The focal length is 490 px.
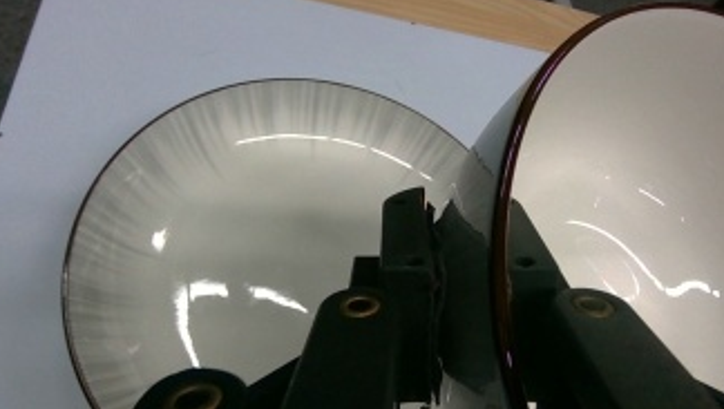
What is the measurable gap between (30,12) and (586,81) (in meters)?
1.168

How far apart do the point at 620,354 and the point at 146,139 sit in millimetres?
182

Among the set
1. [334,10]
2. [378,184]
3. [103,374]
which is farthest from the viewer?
[334,10]

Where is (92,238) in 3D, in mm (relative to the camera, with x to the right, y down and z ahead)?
(-91, 11, 171)

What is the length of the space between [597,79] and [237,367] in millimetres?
153

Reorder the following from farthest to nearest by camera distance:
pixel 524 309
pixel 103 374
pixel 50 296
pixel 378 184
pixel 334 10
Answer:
pixel 334 10, pixel 378 184, pixel 50 296, pixel 103 374, pixel 524 309

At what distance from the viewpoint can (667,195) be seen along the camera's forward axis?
0.160m

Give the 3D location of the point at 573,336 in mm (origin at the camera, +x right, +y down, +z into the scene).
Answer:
(28, 18, 62)

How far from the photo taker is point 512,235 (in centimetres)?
8.6

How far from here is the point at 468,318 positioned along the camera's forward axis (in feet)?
0.260

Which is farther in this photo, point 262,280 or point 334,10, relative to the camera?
point 334,10

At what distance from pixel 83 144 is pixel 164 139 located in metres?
0.045

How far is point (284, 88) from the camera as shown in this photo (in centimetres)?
22.5

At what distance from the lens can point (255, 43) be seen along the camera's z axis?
0.900 feet

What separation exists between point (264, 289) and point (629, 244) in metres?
0.139

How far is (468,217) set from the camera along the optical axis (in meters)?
0.089

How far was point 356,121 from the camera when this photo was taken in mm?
235

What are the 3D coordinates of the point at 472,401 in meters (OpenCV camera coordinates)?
(0.018, 0.032, 0.077)

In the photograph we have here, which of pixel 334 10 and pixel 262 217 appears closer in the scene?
pixel 262 217

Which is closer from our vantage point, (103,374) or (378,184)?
(103,374)

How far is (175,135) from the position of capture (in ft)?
0.661

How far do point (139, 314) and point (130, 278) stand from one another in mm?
14

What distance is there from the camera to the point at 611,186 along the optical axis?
0.160m
